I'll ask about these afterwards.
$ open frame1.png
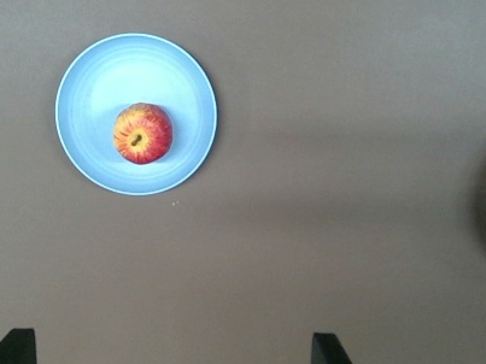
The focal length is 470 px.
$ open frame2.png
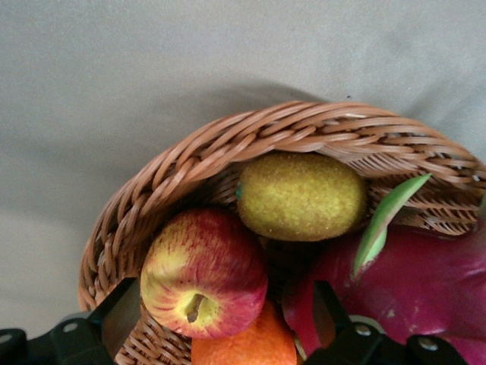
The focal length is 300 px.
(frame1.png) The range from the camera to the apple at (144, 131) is 54.2 cm.
